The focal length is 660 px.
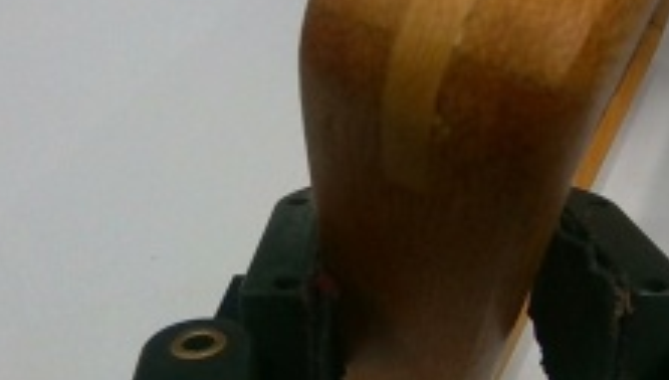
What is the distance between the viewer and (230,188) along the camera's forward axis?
214mm

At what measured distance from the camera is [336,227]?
3.00 inches

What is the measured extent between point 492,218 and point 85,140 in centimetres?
20.7

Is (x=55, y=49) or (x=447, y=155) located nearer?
(x=447, y=155)

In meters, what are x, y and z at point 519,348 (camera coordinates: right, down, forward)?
(0.047, 0.040, 0.162)

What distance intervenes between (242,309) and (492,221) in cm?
3.2

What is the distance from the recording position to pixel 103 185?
22.4cm

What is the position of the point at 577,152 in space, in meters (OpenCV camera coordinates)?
(0.022, -0.003, 0.059)

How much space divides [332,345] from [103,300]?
12.8 centimetres

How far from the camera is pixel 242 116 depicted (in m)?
0.235

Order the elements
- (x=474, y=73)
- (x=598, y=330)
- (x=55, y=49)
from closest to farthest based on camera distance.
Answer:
(x=474, y=73), (x=598, y=330), (x=55, y=49)

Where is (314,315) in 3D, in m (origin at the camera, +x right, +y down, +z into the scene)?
(-0.002, 0.015, 0.079)

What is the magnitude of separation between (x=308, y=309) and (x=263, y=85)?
6.96 inches

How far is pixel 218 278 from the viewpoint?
0.191 metres

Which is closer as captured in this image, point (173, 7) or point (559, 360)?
point (559, 360)

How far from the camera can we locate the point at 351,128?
0.064 meters

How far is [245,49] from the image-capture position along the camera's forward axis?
260mm

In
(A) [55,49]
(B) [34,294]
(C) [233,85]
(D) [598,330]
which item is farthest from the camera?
(A) [55,49]

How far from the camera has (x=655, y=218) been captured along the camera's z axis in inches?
7.06

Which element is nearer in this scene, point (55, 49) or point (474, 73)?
point (474, 73)

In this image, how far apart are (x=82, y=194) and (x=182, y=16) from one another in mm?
96

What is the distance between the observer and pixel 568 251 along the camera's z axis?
0.282 ft

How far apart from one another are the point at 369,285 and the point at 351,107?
0.085ft
